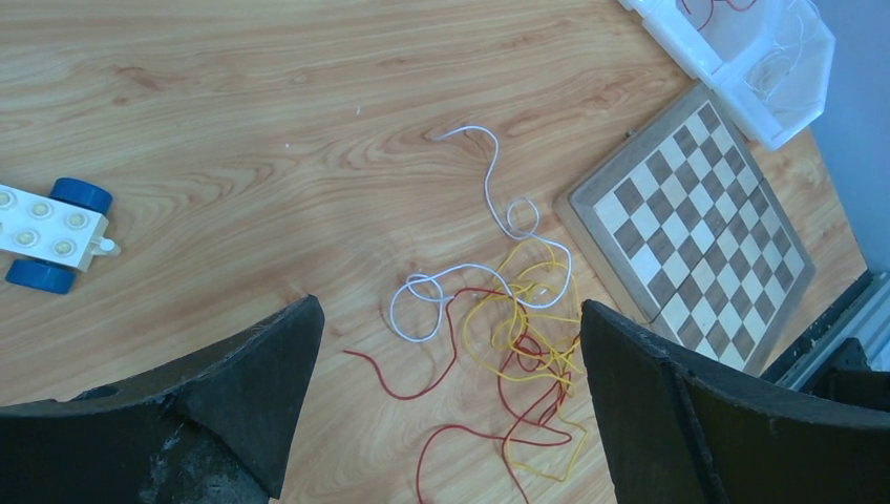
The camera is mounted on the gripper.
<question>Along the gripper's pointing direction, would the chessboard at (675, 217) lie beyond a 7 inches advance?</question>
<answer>yes</answer>
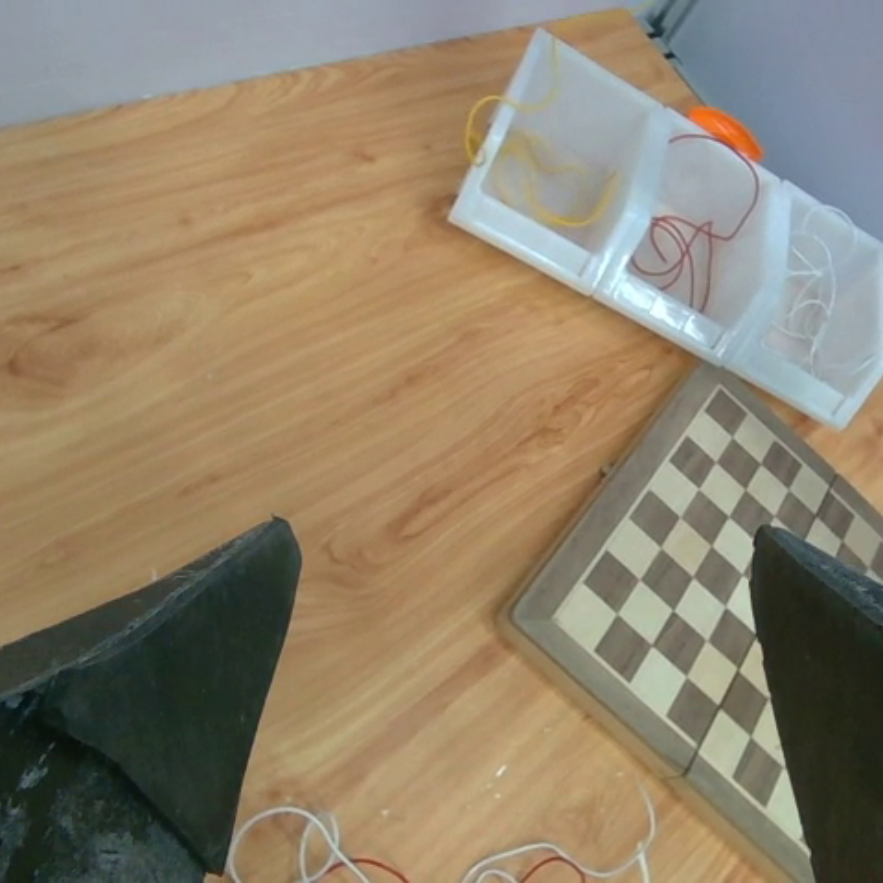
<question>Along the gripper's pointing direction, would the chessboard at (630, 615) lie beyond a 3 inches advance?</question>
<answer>yes</answer>
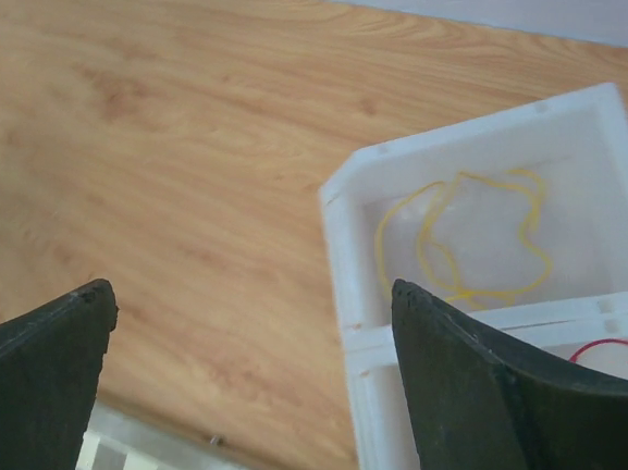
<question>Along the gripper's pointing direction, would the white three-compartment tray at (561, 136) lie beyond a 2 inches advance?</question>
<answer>yes</answer>
